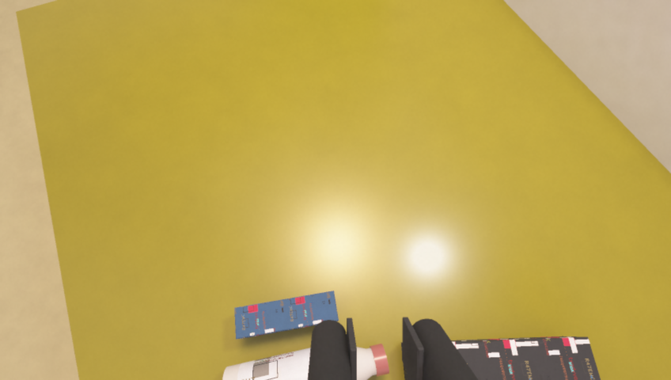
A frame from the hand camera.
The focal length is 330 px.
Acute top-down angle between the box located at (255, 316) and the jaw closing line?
around 9 degrees

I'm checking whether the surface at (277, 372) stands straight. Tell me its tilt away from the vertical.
around 63 degrees

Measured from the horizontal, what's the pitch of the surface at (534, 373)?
around 0 degrees

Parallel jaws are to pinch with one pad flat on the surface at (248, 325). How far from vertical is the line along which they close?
around 0 degrees

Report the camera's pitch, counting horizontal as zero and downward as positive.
around 67 degrees

